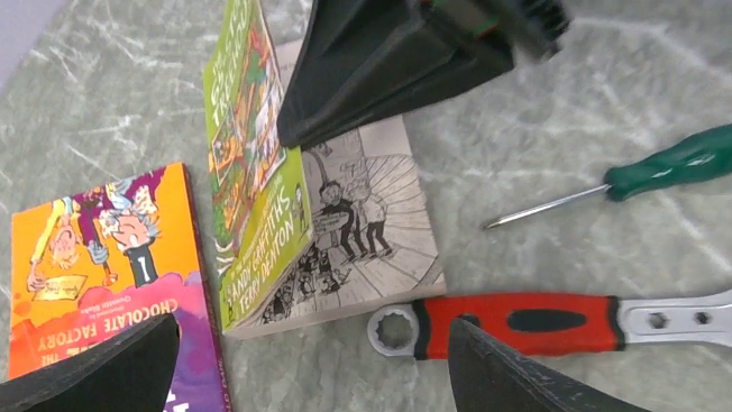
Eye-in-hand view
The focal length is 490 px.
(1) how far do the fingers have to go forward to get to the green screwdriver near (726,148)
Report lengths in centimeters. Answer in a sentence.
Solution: Along the gripper's pointing direction, the green screwdriver near (726,148) lies ahead of the fingertips by 13.7 centimetres.
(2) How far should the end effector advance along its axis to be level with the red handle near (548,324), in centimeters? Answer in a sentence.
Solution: Only counting the approach direction, the red handle near (548,324) is forward of the fingertip plane by 6.0 centimetres.
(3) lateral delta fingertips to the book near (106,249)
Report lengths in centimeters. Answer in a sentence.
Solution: I need to move sideways to line up with the book near (106,249), and the move is 14.7 centimetres left.
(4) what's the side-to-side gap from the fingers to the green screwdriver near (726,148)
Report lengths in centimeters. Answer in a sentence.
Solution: With respect to the gripper tips, the lateral displacement of the green screwdriver near (726,148) is 21.9 centimetres right.
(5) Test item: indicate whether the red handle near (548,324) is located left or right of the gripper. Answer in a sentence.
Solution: The red handle near (548,324) lies to the gripper's right.
